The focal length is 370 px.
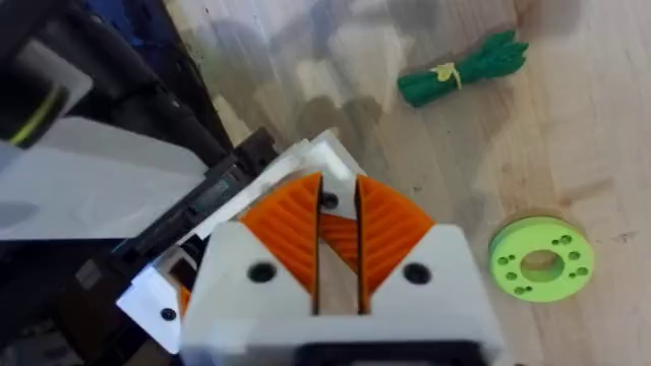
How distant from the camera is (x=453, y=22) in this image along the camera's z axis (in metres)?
0.309

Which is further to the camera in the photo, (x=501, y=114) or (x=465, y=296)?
(x=501, y=114)

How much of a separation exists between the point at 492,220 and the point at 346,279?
6.85 inches

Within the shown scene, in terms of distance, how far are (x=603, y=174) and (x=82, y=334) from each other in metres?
2.002

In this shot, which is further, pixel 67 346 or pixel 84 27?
pixel 67 346

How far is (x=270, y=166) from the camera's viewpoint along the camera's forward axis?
0.194 meters

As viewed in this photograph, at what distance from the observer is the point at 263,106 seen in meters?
0.373

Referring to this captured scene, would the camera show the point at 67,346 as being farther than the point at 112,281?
No

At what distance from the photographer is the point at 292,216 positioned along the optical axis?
162mm

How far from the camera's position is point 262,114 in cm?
37.7

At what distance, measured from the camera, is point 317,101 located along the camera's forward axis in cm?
35.9

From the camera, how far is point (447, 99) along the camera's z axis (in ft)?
1.089

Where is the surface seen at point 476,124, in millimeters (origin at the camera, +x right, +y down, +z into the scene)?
(132, -48, 334)

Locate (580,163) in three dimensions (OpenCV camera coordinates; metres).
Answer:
(0.220, -0.013, 0.327)

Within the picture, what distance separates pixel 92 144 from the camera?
0.135 metres

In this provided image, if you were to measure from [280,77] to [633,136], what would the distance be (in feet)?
1.022

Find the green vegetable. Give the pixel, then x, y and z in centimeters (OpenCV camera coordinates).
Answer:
(463, 71), at (10.8, -8.6, 30.2)

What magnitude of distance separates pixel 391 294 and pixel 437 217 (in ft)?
0.903
